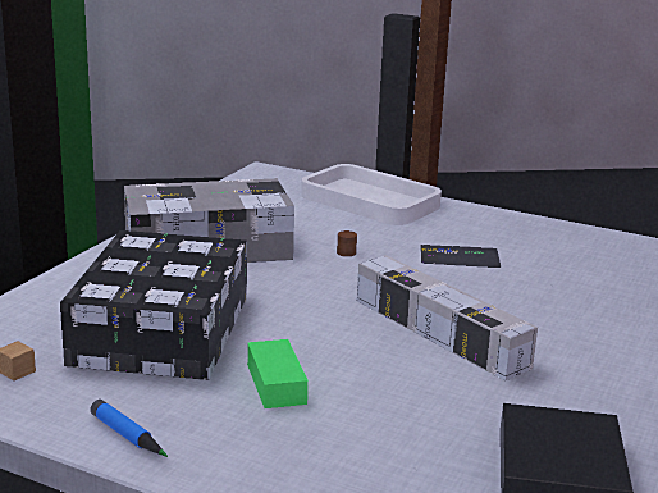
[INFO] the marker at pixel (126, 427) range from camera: 31.4 inches
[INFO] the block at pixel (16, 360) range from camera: 34.4 inches
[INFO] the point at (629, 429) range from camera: 33.3 inches
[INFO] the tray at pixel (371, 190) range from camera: 53.1 inches
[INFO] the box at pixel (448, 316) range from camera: 37.3 inches
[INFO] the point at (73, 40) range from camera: 97.6 inches
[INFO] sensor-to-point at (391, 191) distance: 53.1 inches
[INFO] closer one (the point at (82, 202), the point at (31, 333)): the point at (31, 333)
